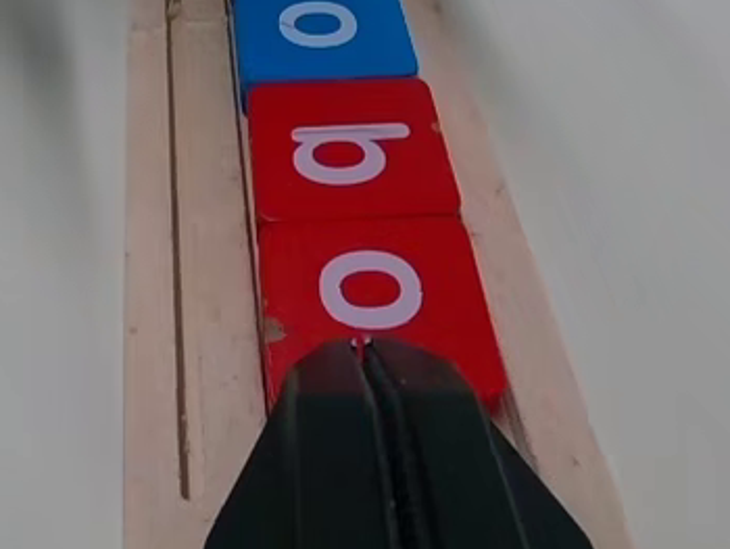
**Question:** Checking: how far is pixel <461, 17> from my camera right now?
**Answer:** Around 17.6 cm.

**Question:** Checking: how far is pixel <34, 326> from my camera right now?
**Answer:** Around 12.3 cm.

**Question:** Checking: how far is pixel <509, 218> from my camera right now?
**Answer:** Around 14.3 cm.

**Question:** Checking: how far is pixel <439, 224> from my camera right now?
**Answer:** Around 12.1 cm.

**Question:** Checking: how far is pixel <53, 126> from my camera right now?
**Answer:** Around 14.8 cm.

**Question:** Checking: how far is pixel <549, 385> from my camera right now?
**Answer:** Around 12.4 cm.

